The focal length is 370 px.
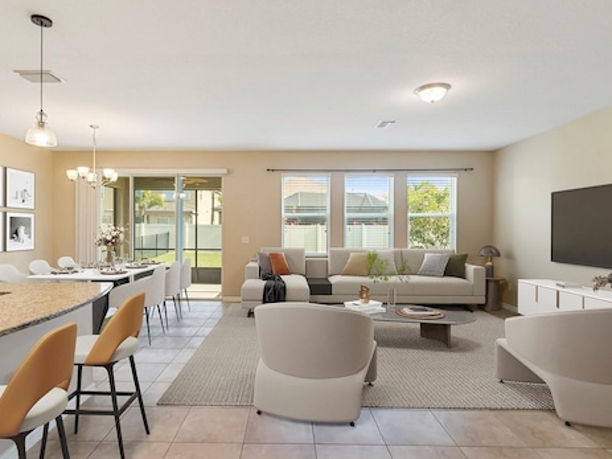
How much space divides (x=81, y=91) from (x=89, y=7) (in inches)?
67.4

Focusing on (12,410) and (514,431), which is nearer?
(12,410)

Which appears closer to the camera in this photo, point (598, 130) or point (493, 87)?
point (493, 87)

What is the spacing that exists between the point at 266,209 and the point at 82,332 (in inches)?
168

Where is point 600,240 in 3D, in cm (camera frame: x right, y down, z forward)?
(337, 12, 454)

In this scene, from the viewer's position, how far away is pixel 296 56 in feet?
9.99

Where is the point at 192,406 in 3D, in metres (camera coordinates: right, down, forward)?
(-0.86, 1.33, 2.74)

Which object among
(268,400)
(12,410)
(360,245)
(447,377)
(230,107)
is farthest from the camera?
(360,245)

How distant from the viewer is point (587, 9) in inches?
99.0

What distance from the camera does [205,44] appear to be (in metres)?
2.80

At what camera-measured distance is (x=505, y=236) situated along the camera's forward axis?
658 cm

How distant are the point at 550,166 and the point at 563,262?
135cm

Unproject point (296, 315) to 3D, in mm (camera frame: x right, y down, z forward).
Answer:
(-67, 552, 2393)

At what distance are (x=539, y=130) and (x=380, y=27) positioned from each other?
159 inches

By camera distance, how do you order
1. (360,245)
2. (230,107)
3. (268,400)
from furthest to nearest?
(360,245) → (230,107) → (268,400)

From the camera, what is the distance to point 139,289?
367 centimetres

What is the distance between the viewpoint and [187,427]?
8.05 feet

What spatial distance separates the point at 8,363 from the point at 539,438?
3.22 metres

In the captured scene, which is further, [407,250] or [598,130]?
[407,250]

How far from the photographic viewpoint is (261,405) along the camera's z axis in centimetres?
257

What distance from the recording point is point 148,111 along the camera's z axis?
440 centimetres

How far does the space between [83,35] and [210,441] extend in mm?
2936

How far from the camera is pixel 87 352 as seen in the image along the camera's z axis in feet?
7.08
